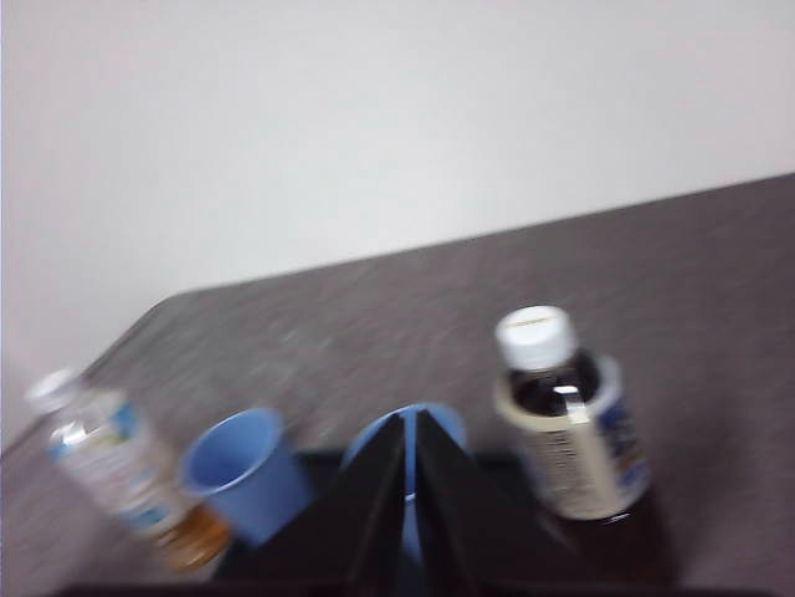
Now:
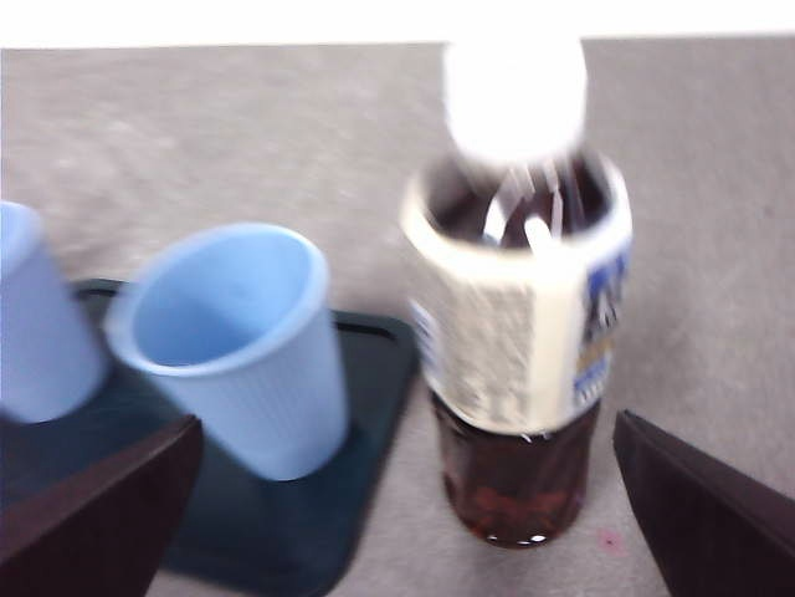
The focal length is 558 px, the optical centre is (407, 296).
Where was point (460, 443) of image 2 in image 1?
[567, 531]
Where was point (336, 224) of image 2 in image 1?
[457, 388]
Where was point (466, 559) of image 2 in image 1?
out of view
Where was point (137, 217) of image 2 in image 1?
[315, 403]
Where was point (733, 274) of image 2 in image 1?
[768, 385]
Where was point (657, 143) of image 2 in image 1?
[695, 287]
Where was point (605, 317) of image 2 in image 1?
[627, 439]
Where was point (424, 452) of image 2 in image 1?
hidden
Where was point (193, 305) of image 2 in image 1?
hidden
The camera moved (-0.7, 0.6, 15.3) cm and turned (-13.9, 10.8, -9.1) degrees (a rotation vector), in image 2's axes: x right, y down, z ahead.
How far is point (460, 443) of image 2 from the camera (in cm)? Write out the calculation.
In image 1: (567, 531)
Lens distortion: small
With the camera's turn undone = (567, 531) rotated by (13.9, -10.8, 9.1) degrees = (426, 391)
Disparity in y = 391 - 443 = -52 px
Pixels from centre = 391 - 296 = 95 px
Depth = (focal length * move down - pixels from centre * move ahead) / disparity = (558 * 0.6 - 95 * 15.3) / (-52) = (334.8 - 1453.5) / (-52) = -1118.7 / (-52) = 21.5 cm
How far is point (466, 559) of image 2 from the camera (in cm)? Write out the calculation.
In image 1: out of view, so can't triangulate
Depth by eye ~ 24.6 cm
